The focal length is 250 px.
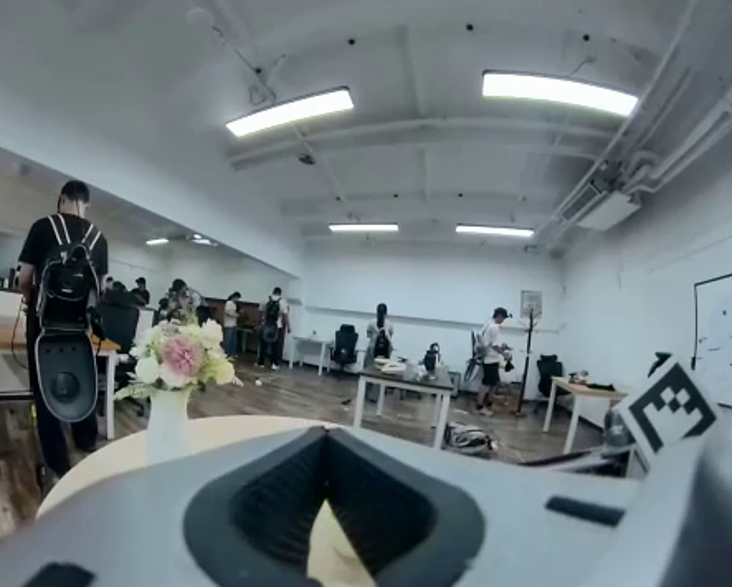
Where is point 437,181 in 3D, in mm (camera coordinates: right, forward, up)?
(1050, 3443, 1617)

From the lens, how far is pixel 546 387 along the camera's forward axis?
374.0 cm

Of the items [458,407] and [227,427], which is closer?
[227,427]

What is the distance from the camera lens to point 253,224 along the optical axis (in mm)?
3706

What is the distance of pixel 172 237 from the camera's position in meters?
4.012

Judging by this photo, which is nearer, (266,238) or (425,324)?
(266,238)

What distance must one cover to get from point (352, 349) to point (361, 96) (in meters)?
3.997

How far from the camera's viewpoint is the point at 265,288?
5.182 metres

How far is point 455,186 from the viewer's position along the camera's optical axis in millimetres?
3486

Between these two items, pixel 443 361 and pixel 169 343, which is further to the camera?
pixel 443 361

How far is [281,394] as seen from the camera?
9.934 ft

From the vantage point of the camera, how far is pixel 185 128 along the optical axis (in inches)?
88.32

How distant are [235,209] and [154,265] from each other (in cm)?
273.4

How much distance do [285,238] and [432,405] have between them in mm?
3923

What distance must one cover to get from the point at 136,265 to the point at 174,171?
3.189 m

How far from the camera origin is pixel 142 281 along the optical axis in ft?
11.092

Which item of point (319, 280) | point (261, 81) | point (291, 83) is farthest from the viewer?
point (319, 280)

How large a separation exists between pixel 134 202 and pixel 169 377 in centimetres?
276.0

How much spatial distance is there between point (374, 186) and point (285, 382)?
3355 mm

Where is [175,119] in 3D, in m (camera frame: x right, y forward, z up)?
(-2.154, 2.087, 2.118)

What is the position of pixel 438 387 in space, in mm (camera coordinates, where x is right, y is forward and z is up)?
(563, 1810, -707)

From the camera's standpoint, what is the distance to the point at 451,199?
377.3 cm

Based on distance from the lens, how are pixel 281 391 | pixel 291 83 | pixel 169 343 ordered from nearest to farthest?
1. pixel 169 343
2. pixel 291 83
3. pixel 281 391
